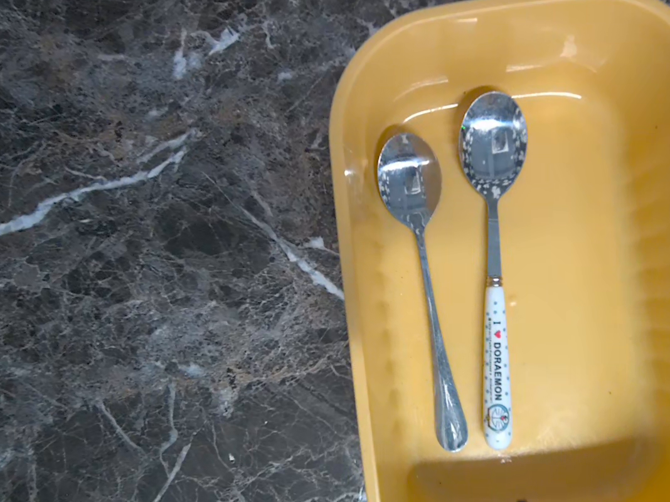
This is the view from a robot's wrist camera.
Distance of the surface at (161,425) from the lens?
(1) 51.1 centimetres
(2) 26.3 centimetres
2
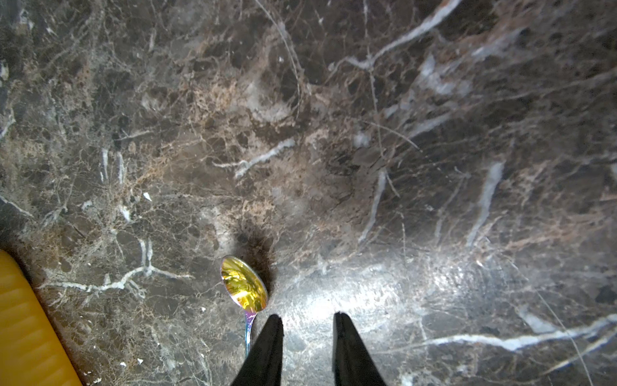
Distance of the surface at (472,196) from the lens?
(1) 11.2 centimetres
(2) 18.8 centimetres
1
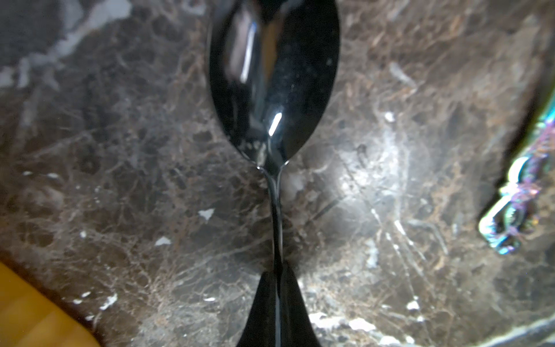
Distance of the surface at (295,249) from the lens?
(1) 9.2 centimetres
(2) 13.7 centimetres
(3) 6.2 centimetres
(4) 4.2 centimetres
1
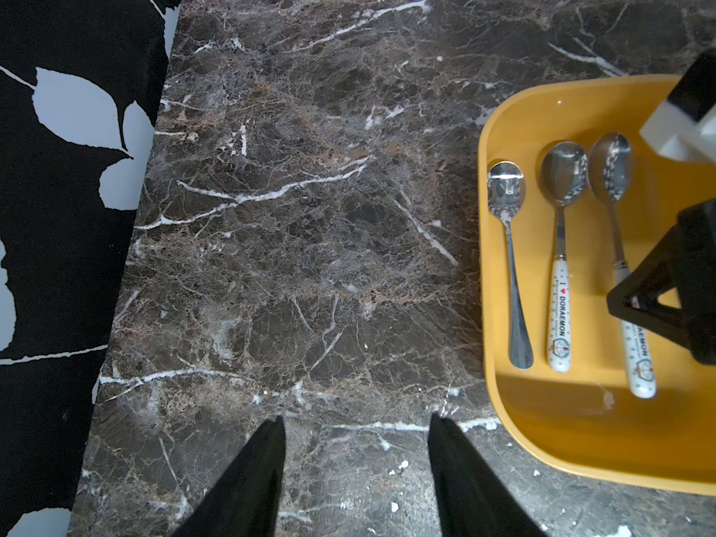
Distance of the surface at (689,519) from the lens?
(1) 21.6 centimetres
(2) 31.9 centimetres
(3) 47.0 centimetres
1
